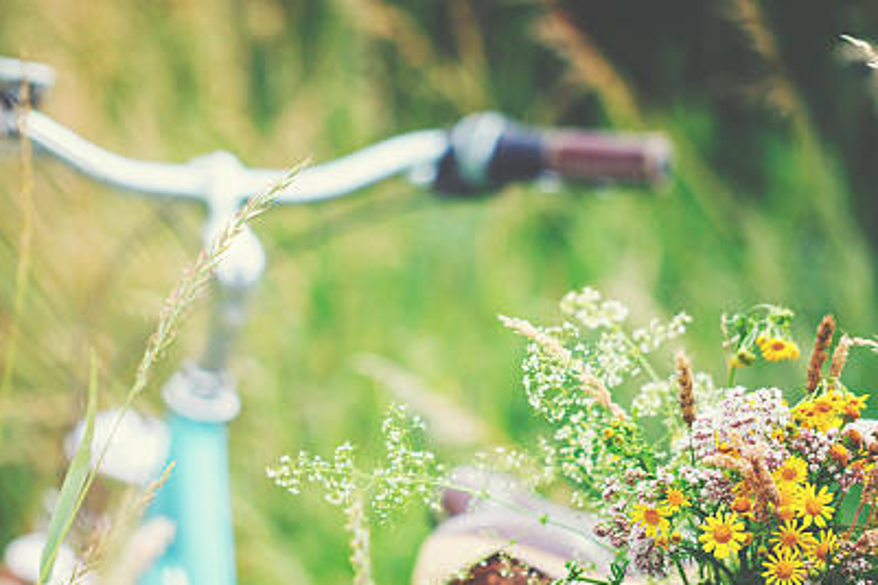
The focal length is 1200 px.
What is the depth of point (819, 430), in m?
0.502
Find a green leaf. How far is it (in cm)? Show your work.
Location: (71, 485)
Edge pixels: (42, 581), (95, 362)
Apparent span = sqrt((95 - 42)^2 + (581 - 362)^2) = 225 px
Physical span: about 11.3 cm
Depth = focal length * physical span / apparent span = 1200 * 11.3 / 225 = 60.3 cm
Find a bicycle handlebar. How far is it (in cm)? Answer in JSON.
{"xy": [233, 182], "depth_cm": 76.9}
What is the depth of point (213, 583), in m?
0.782
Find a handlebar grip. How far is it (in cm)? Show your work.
Location: (544, 156)
Edge pixels: (443, 156), (668, 156)
Apparent span = 668 - 443 = 225 px
Physical span: about 15.7 cm
Depth = focal length * physical span / apparent span = 1200 * 15.7 / 225 = 83.7 cm
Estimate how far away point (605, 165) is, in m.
0.833
